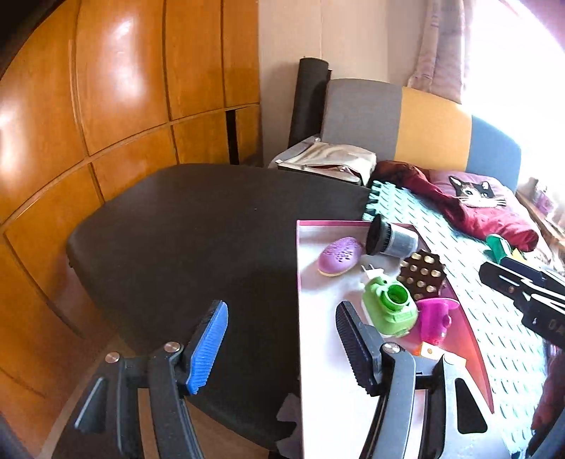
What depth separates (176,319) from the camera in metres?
0.231

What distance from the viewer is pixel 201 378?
0.070 m

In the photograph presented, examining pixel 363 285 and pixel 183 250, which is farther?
pixel 183 250

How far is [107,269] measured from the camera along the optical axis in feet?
0.986

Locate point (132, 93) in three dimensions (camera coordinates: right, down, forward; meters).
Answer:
(-0.521, -0.542, 0.485)

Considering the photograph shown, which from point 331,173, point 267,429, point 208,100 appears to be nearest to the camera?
point 267,429

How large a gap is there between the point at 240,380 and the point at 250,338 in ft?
0.160

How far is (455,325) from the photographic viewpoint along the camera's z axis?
17.6 centimetres

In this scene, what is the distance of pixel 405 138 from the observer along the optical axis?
0.791 meters

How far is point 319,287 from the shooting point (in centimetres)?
24.6

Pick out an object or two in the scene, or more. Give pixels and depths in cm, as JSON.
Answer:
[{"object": "dark table", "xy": [197, 240], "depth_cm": 35.1}, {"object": "pink tray", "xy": [325, 370], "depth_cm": 17.1}]

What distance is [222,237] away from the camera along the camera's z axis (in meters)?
0.354

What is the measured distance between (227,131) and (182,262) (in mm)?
1003

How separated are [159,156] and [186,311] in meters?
0.747

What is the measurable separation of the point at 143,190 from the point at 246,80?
970 mm

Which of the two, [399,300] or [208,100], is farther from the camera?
[208,100]

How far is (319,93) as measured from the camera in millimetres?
931

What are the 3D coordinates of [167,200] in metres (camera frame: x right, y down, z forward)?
(-0.283, -0.117, 0.484)
